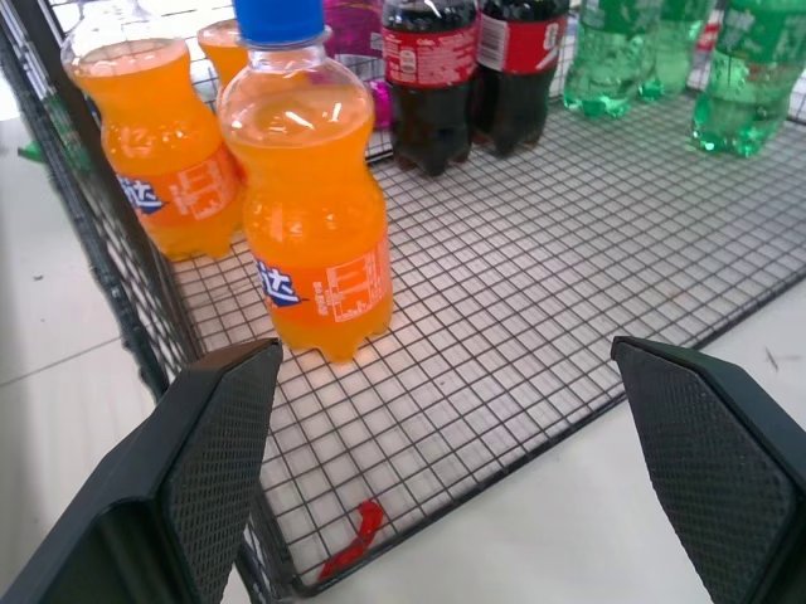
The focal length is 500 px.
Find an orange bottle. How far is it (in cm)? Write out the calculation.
Position in the image: (314, 213)
Endpoints: (245, 186), (369, 170)
Size in the image = √((369 - 245)² + (186 - 170)²) = 125 px
Physical size ≈ 5.0 cm
Depth = focal length × physical size / size in the image = 500 × 5.0 / 125 = 20.0 cm
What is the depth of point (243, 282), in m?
0.297
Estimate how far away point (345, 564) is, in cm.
18.3
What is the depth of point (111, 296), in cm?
10.6
